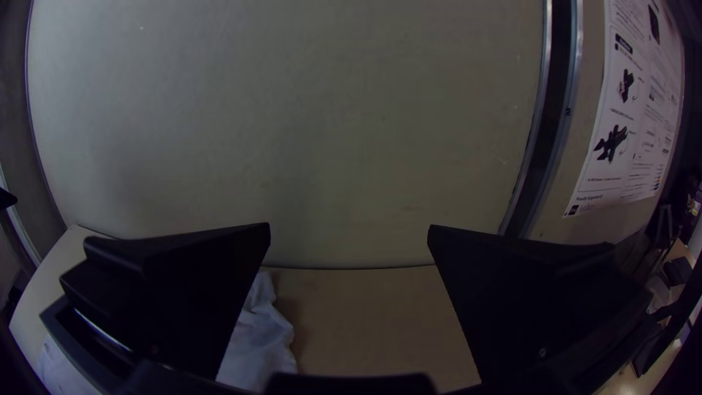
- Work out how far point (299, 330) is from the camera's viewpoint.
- about 349 mm
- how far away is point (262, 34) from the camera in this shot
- about 315 mm
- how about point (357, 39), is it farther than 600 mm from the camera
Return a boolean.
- false
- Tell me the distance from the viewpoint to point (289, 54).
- about 330 mm
